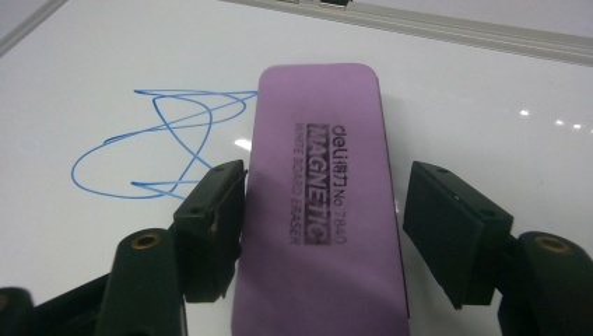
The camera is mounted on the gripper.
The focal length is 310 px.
Question: does the camera sit more than 100mm from the blue scribble at pixel (165,143)
Answer: yes

Question: The spot at pixel (322,49) vs the eraser at pixel (322,203): is the first one farther from the camera?
Answer: yes

Question: farther from camera: the spot at pixel (176,27) than the spot at pixel (178,94)?
Answer: yes

